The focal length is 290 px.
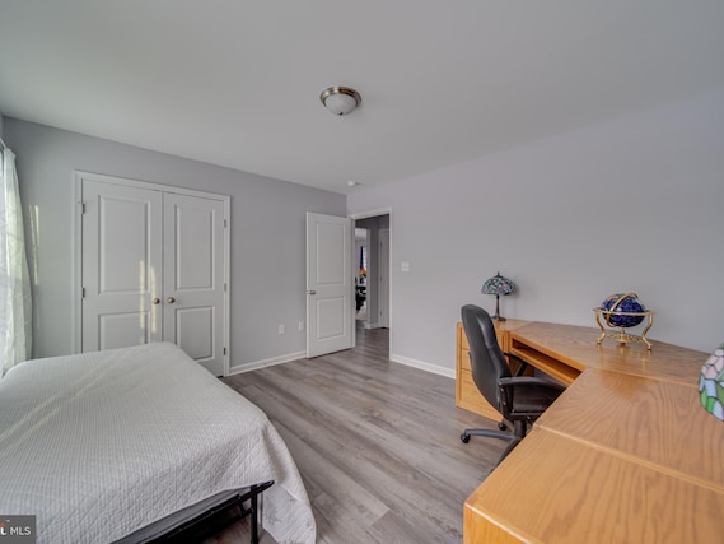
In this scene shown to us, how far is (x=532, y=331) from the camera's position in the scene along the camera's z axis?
2212 millimetres

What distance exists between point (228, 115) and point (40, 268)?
1934mm

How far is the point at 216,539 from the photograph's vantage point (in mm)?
1309

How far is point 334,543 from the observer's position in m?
1.28

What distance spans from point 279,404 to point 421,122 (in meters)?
2.63

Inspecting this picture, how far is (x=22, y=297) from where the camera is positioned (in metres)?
1.99

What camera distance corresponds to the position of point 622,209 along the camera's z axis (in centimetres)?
219

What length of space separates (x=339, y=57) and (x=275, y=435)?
1.91 m

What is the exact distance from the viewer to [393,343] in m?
3.76

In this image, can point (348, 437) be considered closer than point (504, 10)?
No

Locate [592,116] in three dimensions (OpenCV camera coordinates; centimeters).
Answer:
(169, -115, 216)

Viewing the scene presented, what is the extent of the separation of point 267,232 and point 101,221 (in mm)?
1553

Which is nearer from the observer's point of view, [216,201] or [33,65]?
[33,65]

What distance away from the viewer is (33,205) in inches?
85.6

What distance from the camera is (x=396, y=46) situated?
4.75ft

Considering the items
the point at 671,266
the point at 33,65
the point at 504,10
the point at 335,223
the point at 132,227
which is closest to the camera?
the point at 504,10

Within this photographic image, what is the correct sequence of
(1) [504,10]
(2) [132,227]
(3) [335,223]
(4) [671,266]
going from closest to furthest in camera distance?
(1) [504,10] → (4) [671,266] → (2) [132,227] → (3) [335,223]

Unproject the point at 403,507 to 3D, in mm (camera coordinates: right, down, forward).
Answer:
(212, 1210, 1476)

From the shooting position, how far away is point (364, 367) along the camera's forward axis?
3.51 m

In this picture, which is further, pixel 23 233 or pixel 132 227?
pixel 132 227

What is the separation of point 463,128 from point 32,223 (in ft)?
11.4

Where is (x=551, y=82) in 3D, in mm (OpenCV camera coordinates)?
(1130, -1135, 1743)

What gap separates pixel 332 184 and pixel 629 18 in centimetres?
297
